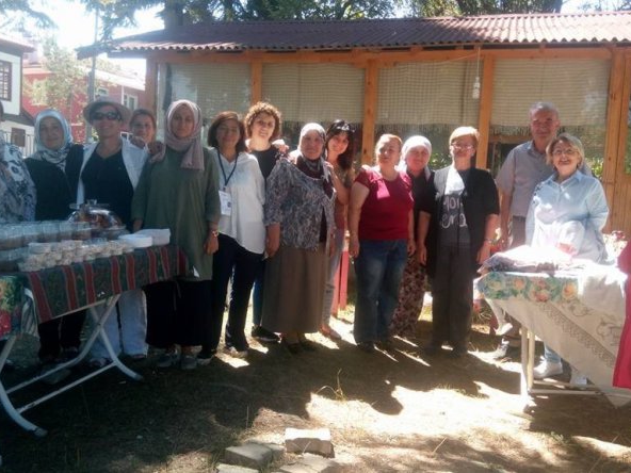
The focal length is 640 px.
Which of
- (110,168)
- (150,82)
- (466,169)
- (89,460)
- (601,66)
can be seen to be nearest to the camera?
(89,460)

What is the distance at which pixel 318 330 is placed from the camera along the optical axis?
4.64m

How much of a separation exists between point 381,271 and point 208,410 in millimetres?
1738

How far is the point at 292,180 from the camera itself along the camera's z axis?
4.37 m

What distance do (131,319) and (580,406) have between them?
299cm

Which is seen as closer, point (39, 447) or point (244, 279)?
point (39, 447)

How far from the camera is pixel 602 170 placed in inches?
295

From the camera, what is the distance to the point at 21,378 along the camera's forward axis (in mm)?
3967

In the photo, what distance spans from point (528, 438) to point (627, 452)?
50 cm

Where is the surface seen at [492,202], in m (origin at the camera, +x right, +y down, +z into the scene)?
(1.32, -0.25, 4.72)

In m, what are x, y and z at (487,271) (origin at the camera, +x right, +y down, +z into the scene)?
(0.97, 0.19, 3.58)

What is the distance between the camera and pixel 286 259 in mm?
4438

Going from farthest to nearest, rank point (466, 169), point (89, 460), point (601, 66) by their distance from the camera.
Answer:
point (601, 66)
point (466, 169)
point (89, 460)

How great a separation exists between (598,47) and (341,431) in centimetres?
581

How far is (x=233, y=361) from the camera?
4.43 meters

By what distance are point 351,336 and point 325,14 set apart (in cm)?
1239

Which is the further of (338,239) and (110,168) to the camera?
(338,239)

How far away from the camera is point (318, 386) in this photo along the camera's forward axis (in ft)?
13.7

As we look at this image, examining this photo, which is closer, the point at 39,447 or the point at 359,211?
the point at 39,447

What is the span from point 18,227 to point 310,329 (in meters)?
2.16

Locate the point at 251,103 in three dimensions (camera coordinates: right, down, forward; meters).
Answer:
(-0.86, -1.77, 8.47)

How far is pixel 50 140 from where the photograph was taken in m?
4.10

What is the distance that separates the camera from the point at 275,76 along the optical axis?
843 centimetres
